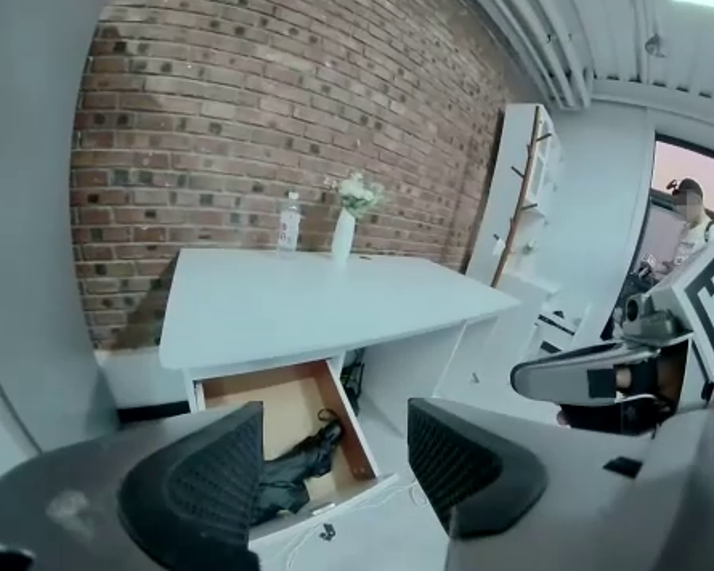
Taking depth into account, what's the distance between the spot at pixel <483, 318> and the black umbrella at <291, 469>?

approx. 70.7cm

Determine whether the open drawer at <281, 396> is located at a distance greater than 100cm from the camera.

nope

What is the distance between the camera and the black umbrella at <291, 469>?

approx. 38.2cm

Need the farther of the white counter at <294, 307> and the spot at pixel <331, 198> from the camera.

the spot at pixel <331, 198>

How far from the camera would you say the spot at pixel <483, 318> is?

approx. 77.2cm

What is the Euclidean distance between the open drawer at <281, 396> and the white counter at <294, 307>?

approx. 22.8cm

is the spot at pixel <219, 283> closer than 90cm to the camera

yep

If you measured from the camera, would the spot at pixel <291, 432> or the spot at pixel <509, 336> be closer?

the spot at pixel <291, 432>

